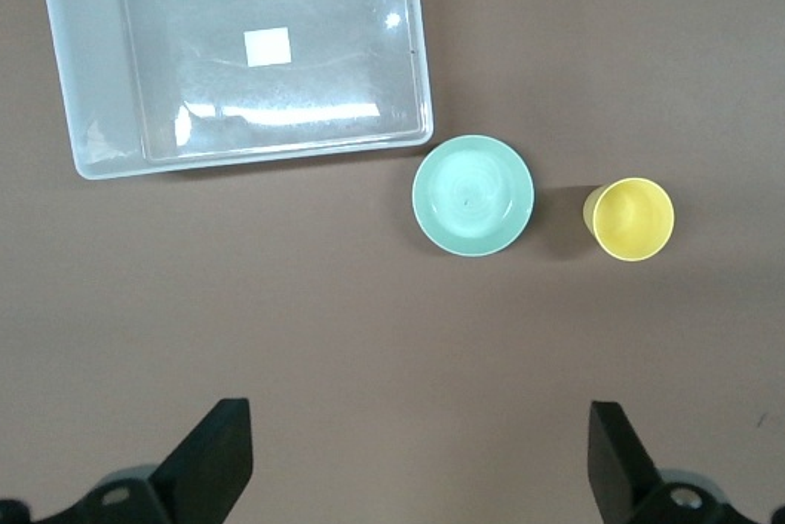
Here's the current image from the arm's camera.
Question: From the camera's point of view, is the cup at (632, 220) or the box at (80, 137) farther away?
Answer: cup

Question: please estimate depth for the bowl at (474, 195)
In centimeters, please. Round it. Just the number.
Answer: 61

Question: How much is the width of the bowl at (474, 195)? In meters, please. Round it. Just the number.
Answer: 0.12

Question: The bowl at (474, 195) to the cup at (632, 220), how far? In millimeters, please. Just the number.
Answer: 168

